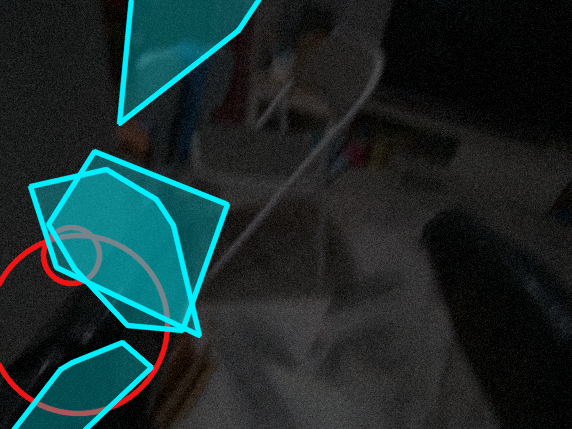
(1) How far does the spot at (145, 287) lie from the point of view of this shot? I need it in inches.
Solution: 2.6
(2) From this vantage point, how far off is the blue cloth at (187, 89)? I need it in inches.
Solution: 38.1
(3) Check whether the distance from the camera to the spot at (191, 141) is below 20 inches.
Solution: no
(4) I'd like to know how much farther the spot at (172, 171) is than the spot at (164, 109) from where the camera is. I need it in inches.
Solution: 6.0
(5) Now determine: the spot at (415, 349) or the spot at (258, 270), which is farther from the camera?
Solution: spot at (258, 270)
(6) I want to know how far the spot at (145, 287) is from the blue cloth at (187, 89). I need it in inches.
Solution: 39.0
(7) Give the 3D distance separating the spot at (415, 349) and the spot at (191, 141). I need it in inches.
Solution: 34.0
